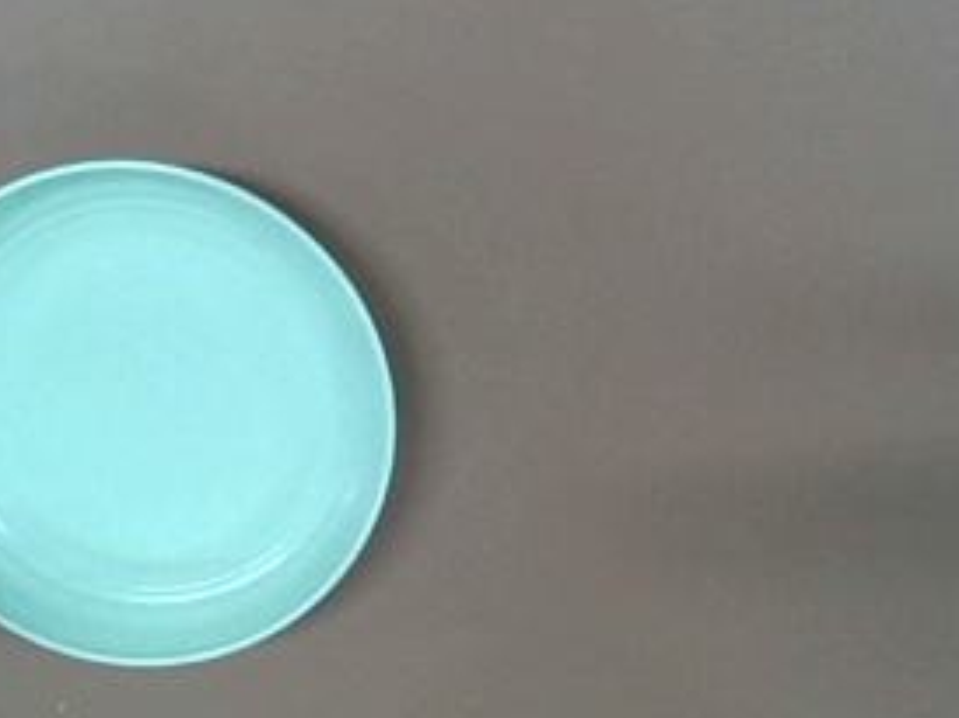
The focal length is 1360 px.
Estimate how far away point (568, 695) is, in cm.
55.6
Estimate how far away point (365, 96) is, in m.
0.51
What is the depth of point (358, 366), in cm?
51.1
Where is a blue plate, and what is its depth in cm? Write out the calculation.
Location: (134, 394)
Opposite edges: (133, 162), (133, 663)
Size in the image = 663 - 162 = 501 px
Actual size: about 19.9 cm
Distance = focal length * actual size / size in the image = 1360 * 19.9 / 501 = 54.0 cm
